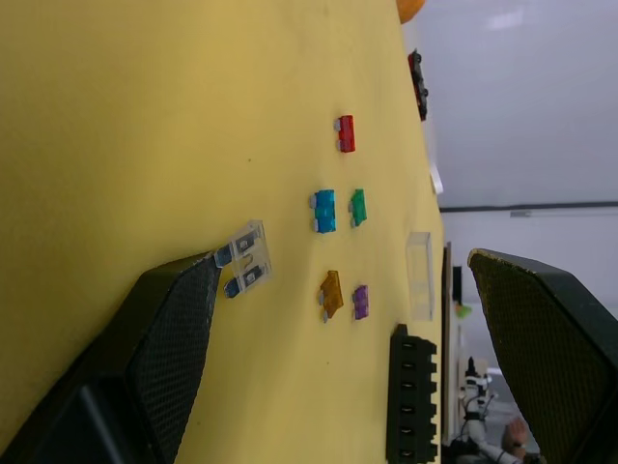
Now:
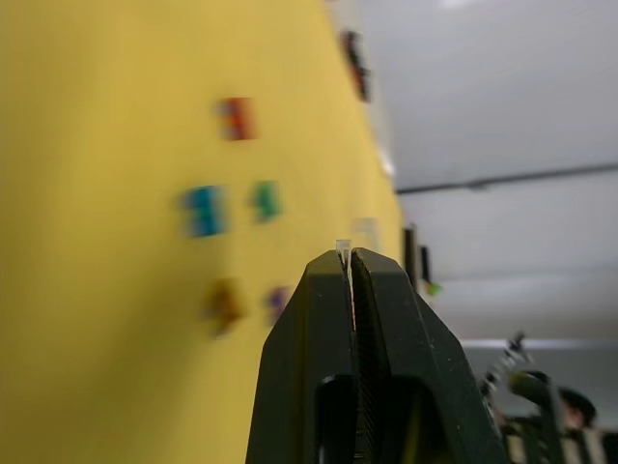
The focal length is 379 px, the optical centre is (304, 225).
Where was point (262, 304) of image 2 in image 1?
[351, 298]
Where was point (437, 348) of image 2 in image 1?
on the gripper
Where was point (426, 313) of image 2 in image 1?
on the gripper
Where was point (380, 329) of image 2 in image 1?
on the gripper
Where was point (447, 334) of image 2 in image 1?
on the gripper
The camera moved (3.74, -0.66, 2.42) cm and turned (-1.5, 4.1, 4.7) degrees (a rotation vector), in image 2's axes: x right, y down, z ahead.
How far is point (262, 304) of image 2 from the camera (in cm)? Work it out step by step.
Same point in image 1: (351, 298)
Lens distortion: small
Corrected for the turn = (351, 298) rotated by (1.5, -4.1, -4.7) degrees = (329, 284)
Disparity in x = 329 - 262 = 67 px
Pixels from centre = 329 - 304 = 25 px
Depth = (focal length × move right - pixels from centre × move ahead) / disparity = (379 × 3.74 - 25 × 2.42) / 67 = (1417.46 - 60.5) / 67 = 1356.96 / 67 = 20.3 cm
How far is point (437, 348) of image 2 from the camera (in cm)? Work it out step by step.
Same point in image 1: it moves with the camera, so can't triangulate
Depth by eye ≈ 6.2 cm
